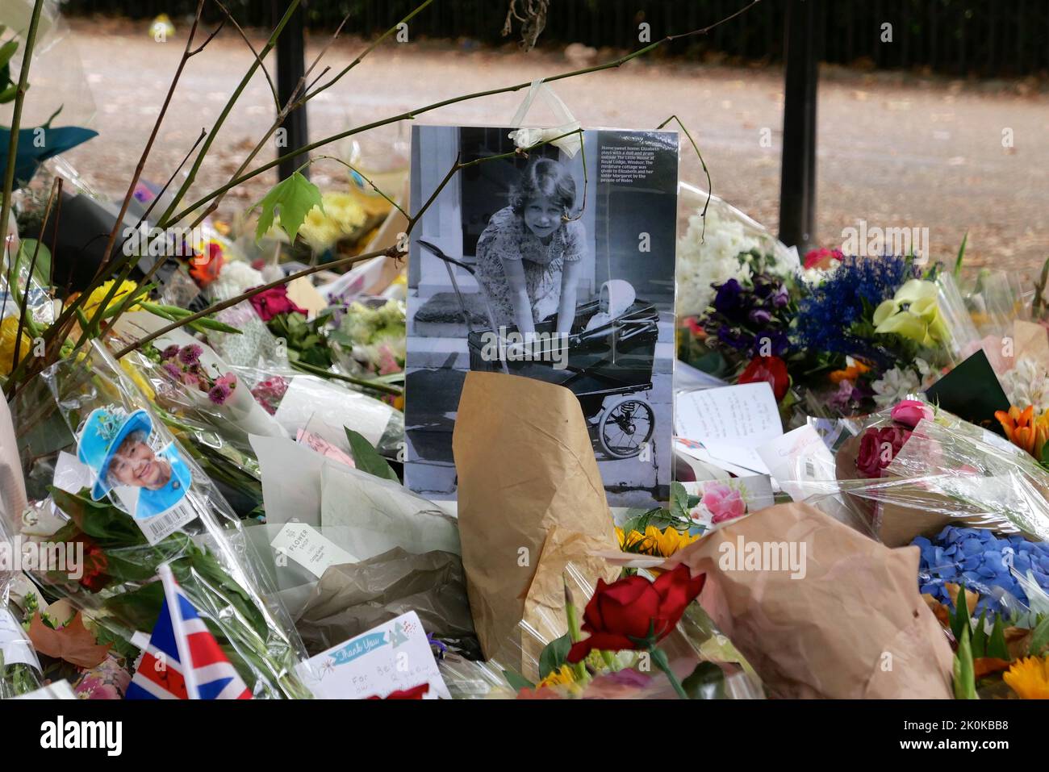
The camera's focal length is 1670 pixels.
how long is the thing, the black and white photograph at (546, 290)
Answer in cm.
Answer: It's 33.0 cm long.
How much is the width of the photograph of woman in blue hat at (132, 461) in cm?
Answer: Just about 6.5 cm.
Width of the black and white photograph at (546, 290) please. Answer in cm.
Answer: 22.7 cm or so.
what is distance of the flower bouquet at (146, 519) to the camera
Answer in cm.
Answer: 110.8 cm.
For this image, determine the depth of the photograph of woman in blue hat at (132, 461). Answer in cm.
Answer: Maybe 111.5 cm.
